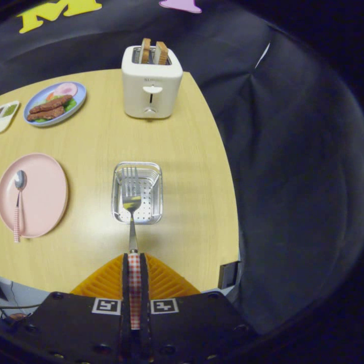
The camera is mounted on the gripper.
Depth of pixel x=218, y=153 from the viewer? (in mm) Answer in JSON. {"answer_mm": 423}
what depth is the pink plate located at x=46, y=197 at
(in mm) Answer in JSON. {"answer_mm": 258}
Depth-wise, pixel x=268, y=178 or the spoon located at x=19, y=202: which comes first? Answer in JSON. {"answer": "spoon located at x=19, y=202"}
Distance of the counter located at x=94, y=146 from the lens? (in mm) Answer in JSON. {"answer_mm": 330}
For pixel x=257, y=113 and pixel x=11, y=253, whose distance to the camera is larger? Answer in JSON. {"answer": "pixel x=257, y=113"}
